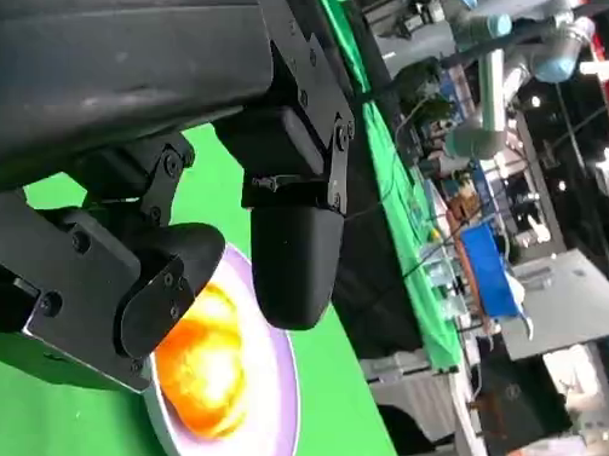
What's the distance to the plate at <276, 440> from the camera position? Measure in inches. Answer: 15.1 inches.
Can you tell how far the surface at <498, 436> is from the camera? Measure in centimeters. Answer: 130.9 centimeters.
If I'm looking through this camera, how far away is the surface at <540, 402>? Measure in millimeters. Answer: 1335 millimeters.
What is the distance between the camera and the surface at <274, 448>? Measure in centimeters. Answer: 37.6 centimeters.
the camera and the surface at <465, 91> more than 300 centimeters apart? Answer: Yep.
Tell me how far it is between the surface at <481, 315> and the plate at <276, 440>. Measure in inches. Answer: 36.2 inches.
